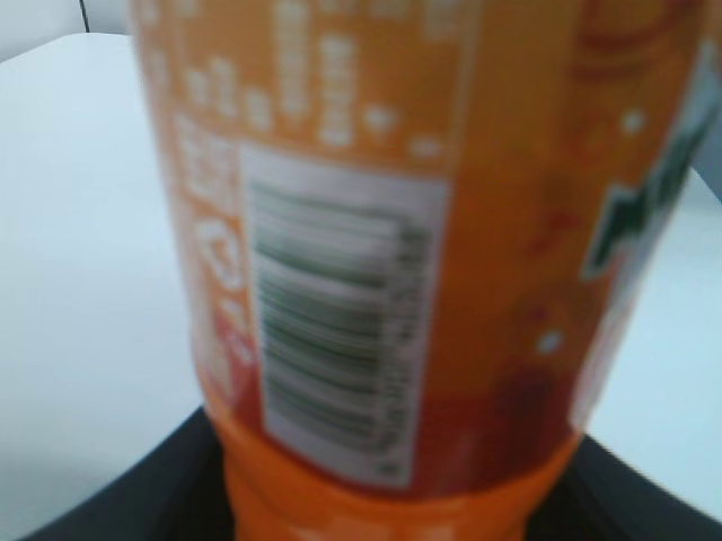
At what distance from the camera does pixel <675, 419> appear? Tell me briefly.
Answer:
21.5 centimeters from the camera.
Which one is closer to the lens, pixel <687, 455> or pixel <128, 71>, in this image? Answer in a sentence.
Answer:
The nearer one is pixel <687, 455>.
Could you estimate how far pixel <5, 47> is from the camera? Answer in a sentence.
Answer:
I'd estimate 51.7 centimeters.
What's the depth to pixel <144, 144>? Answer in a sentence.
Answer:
It's 37.3 centimeters away.
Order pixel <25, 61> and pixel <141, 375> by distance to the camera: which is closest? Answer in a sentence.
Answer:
It's pixel <141, 375>.
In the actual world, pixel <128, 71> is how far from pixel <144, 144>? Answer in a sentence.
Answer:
That's roughly 13.2 centimeters.
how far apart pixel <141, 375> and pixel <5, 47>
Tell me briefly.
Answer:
Roughly 44.9 centimeters.
